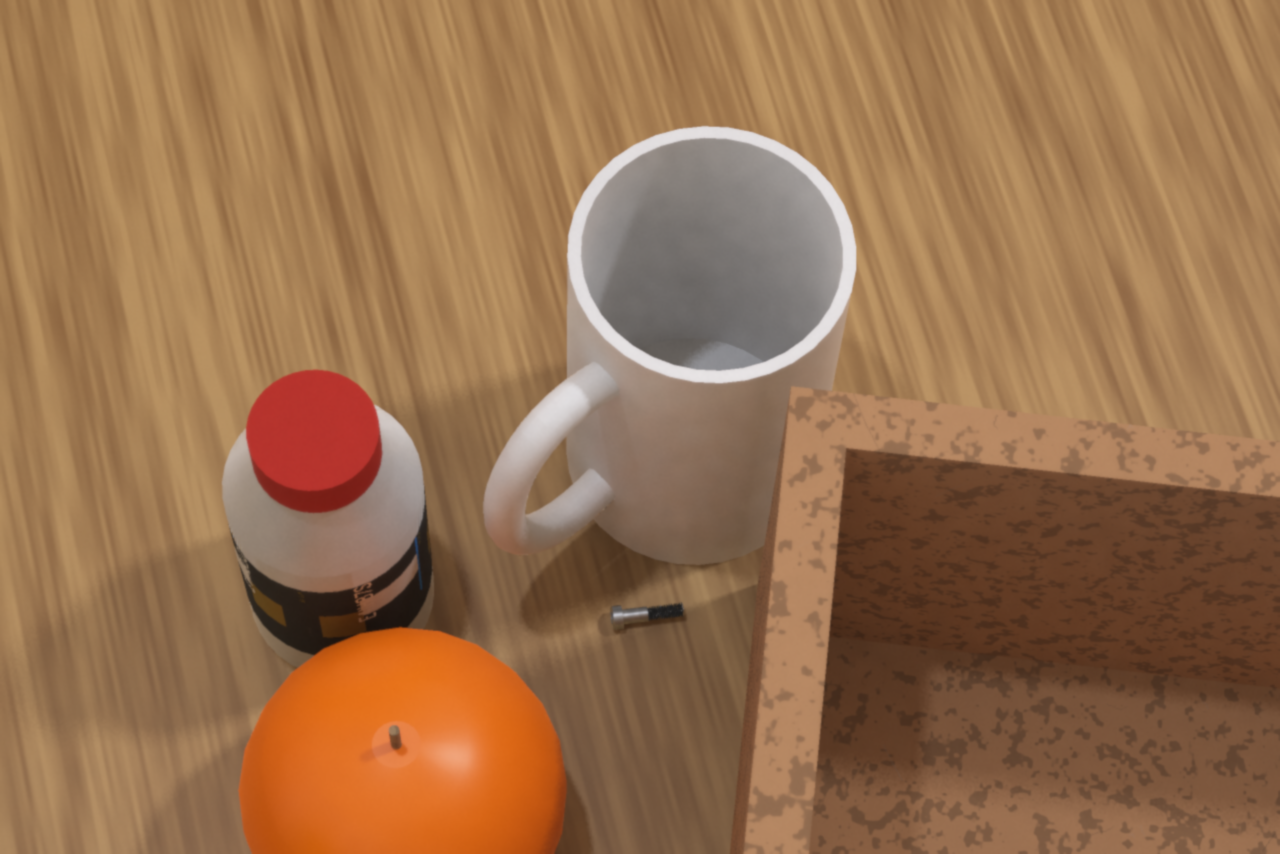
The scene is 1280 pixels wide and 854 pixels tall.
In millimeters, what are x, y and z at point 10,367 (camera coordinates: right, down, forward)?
(-166, -16, 781)

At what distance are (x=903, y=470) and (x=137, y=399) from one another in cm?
22.8

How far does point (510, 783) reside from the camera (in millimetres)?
673

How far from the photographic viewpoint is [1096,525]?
669 millimetres

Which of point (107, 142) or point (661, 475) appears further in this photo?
point (107, 142)

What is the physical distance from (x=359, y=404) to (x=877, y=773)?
0.17 metres

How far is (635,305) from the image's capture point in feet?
2.49

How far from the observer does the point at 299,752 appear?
671 millimetres

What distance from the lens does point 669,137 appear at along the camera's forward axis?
68.8 cm

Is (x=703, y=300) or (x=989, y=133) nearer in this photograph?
(x=703, y=300)

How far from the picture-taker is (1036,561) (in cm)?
69.2

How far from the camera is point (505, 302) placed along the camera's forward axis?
2.602 feet

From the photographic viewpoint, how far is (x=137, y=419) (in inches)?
30.56

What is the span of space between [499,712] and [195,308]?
0.17 m

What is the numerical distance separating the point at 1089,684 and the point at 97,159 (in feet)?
0.99

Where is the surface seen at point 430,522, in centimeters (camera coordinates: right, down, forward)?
(-5.4, 2.5, 76.6)

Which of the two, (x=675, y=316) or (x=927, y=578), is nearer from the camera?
(x=927, y=578)
